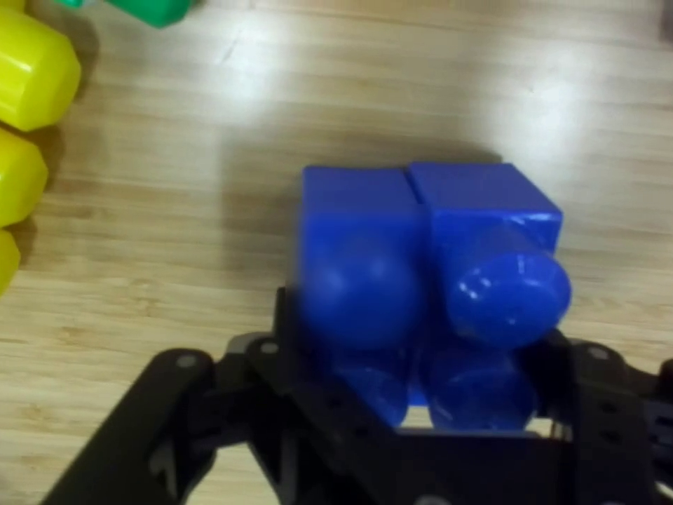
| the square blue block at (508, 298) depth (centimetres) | 12 |
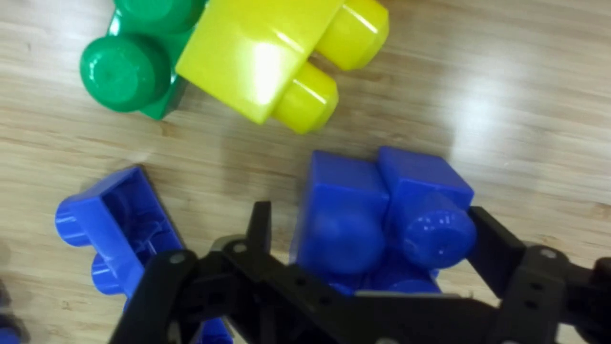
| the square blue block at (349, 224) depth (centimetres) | 13 |
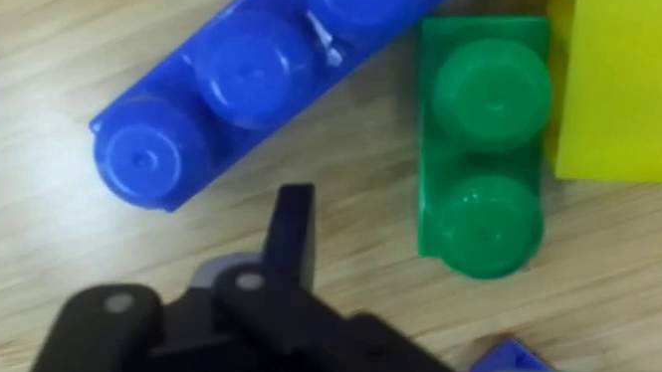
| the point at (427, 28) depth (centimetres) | 17 |
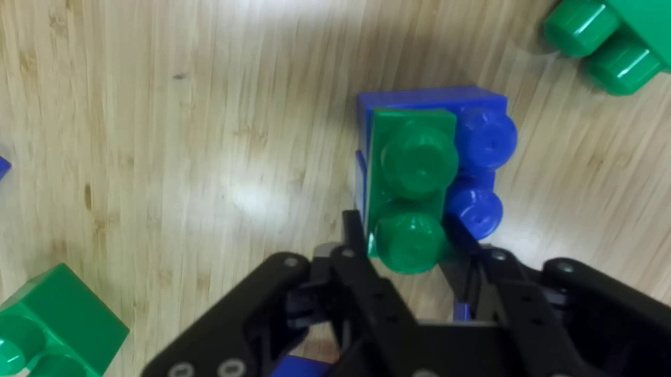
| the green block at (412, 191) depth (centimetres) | 15 |
